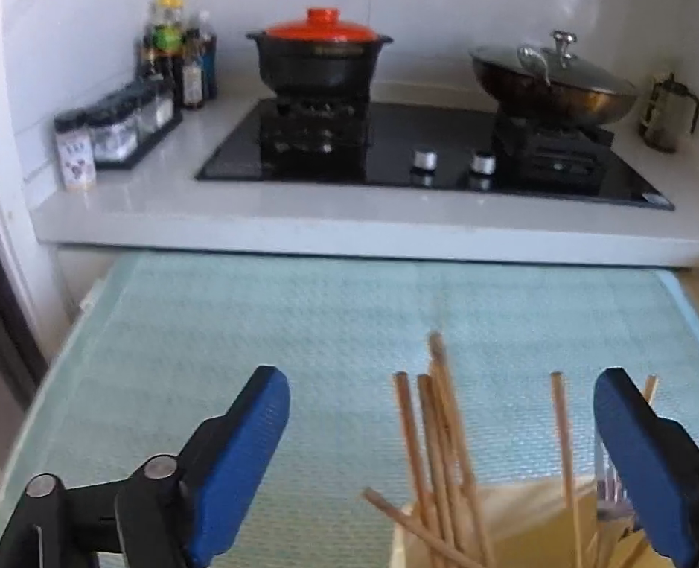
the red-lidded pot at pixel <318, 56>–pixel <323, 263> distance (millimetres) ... 331
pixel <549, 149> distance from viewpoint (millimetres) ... 704
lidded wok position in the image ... <554, 85>
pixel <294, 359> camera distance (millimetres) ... 443
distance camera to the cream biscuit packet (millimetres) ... Not in view.
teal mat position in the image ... <294, 323>
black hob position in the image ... <434, 161>
